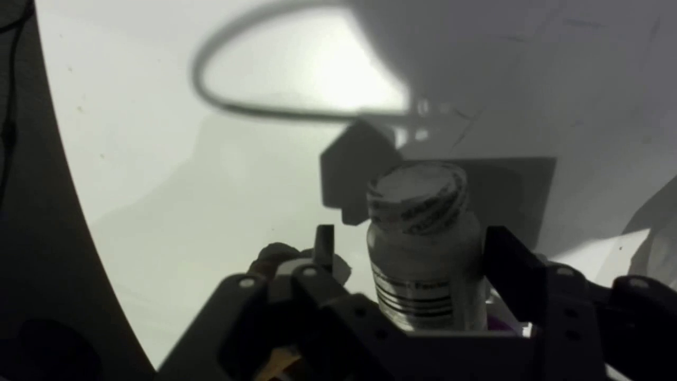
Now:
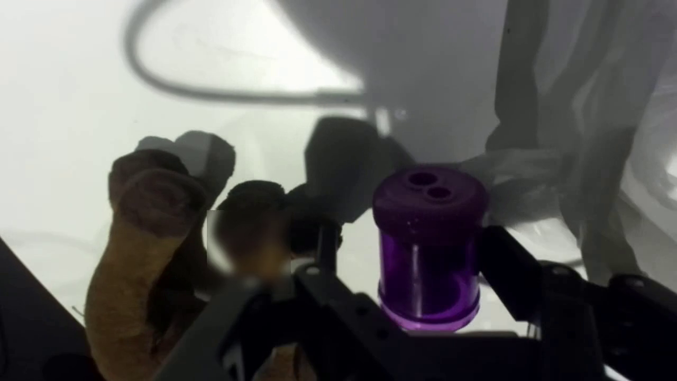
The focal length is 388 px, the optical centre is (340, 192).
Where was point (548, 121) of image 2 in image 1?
hidden
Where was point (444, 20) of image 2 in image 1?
[567, 225]
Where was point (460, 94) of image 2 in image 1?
hidden
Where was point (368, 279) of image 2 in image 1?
out of view
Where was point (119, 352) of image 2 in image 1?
out of view
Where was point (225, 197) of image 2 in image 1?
hidden
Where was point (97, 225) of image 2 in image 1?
[201, 294]
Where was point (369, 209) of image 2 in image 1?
hidden
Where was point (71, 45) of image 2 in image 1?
[241, 163]
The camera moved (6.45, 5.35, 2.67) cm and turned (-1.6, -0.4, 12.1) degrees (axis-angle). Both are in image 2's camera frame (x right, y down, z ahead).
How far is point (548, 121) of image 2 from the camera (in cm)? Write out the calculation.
Same point in image 1: hidden, so can't triangulate
Depth: about 16.2 cm
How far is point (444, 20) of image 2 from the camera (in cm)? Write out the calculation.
Same point in image 1: (567, 225)
Lens distortion: small
Corrected for the turn = (567, 225) rotated by (1.6, 0.4, -12.1) degrees = (571, 166)
Shift in y = 166 - 20 = 146 px
Pixels from centre = 166 - 192 = -26 px
Depth = (focal length * move down - pixels from centre * move ahead) / shift = (388 * 5.35 - (-26) * 2.67) / 146 = (2075.8 - (-69.42)) / 146 = 2145.22 / 146 = 14.7 cm
